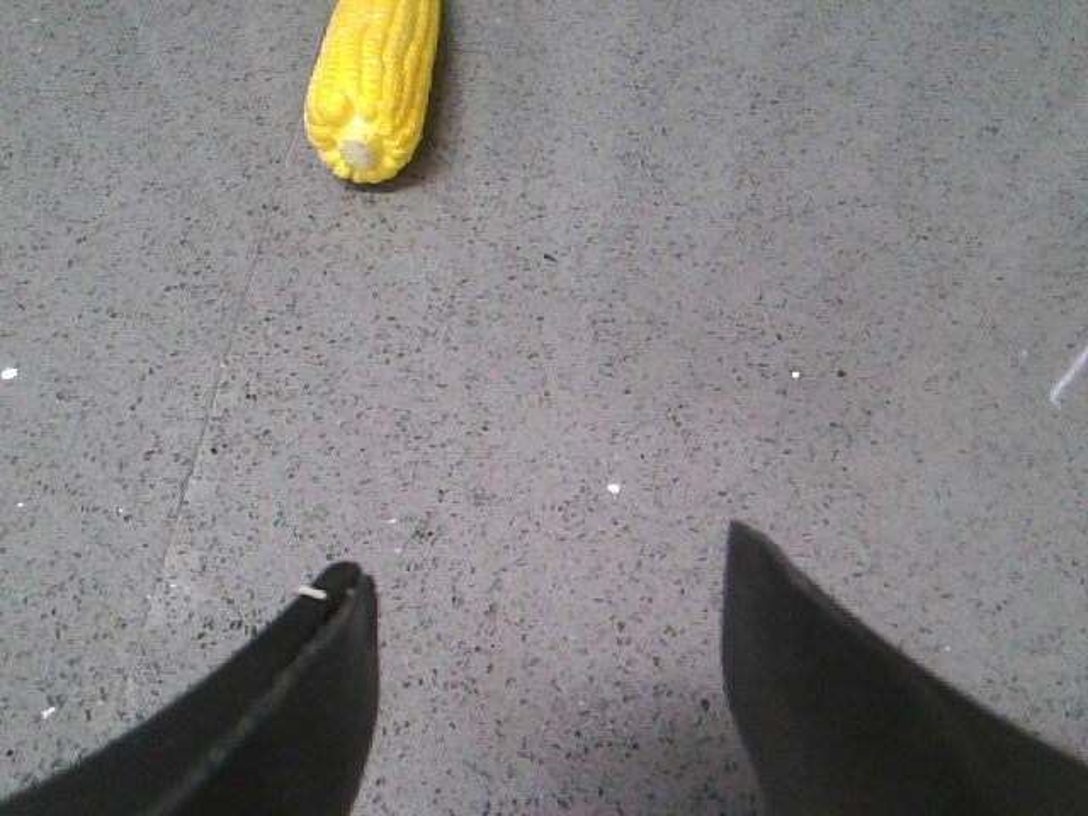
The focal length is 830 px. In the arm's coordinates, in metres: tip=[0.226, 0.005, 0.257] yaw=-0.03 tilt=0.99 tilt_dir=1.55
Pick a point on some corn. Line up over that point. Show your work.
Corn: pixel (368, 92)
Going straight down, the gripper lands at: (571, 814)
Offset right in the image ≈ -0.074 m
Offset up in the image ≈ 0.260 m
Image right, in the arm's axes = (cos(yaw), sin(yaw)) = (cos(-0.03), sin(-0.03)) = (1.000, -0.030)
Image up, in the arm's axes = (-sin(yaw), cos(yaw)) = (0.030, 1.000)
Move = offset right × image right + offset up × image up = -0.074 × (1.000, -0.030) + 0.260 × (0.030, 1.000) = (-0.066, 0.262) m
Goal = tip + move = (0.226, 0.005) + (-0.066, 0.262) = (0.160, 0.267) m
Length of the move = √((-0.066)² + 0.262²) = 0.270 m
Lined up before moving (within 0.02 m)? 0.270 ≥ 0.02, so no
